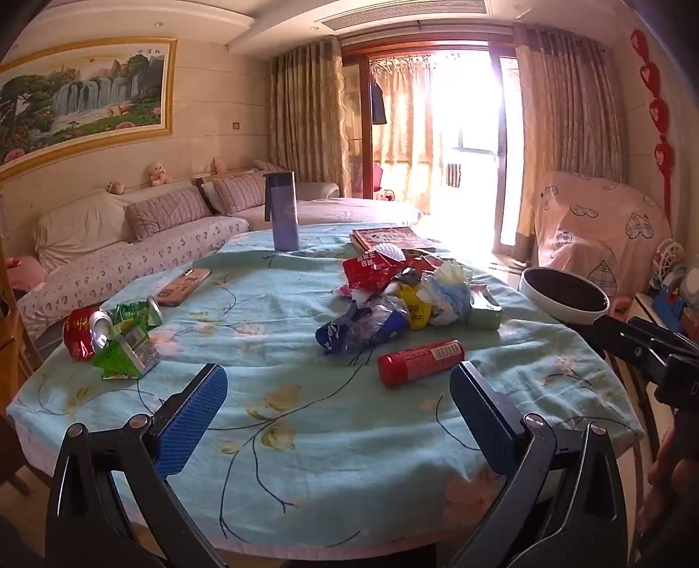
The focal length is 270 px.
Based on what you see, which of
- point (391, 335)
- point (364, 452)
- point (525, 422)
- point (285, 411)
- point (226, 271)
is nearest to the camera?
point (525, 422)

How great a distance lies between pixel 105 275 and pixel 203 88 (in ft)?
6.97

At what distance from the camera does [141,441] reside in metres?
0.05

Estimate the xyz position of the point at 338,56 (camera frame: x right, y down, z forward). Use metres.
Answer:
(0.022, -2.355, 1.990)

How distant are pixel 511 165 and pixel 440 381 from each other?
2.40 metres

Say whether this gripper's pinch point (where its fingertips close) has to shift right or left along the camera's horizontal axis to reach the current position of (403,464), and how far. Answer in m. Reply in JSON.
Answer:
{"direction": "right", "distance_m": 0.052}

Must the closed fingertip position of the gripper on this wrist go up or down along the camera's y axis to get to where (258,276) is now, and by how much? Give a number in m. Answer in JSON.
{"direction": "up", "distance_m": 0.057}

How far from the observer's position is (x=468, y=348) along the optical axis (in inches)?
11.46

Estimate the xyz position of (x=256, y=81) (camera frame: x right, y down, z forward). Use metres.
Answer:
(-0.924, -2.389, 2.359)

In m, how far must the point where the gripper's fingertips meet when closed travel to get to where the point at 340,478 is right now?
0.11

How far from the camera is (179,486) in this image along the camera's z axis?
0.464ft

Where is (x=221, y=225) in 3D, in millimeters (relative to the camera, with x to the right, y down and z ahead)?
(-774, -422, 1676)

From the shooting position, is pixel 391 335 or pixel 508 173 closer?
pixel 391 335

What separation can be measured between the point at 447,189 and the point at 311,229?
10.458ft

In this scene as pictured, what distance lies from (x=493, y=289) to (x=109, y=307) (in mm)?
743

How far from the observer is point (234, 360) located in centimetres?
29.2

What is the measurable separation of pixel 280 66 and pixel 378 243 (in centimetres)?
307.2

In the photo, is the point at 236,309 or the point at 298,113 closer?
the point at 236,309

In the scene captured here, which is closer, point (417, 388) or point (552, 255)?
point (417, 388)

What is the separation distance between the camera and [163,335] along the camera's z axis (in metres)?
0.33

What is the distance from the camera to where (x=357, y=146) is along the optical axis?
261.6 cm

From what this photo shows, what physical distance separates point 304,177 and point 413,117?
1.89 metres

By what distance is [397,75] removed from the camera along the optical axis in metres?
2.88

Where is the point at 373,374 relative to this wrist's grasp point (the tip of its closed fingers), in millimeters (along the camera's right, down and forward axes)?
(39, 56, 138)

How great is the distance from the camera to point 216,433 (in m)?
0.20

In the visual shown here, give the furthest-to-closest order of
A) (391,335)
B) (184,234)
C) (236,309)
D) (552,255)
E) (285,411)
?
(184,234)
(552,255)
(236,309)
(391,335)
(285,411)

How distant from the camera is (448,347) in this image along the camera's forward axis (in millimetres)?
258
